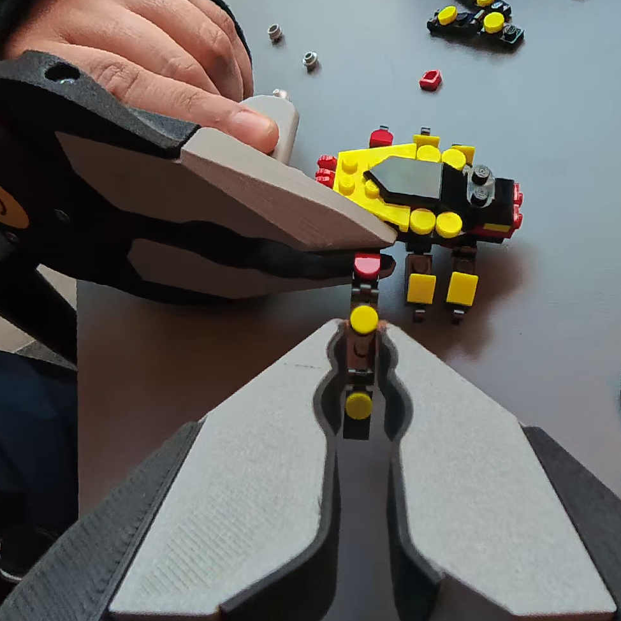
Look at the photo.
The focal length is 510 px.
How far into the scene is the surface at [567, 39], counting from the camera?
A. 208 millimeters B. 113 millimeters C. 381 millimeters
A.
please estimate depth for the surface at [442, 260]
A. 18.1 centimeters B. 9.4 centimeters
A.
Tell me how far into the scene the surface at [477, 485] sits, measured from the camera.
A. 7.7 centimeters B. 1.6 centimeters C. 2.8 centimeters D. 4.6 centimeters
A.
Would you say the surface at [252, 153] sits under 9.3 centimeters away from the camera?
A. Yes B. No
B.
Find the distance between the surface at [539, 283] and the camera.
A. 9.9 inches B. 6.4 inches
B.
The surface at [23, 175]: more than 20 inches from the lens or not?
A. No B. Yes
A.
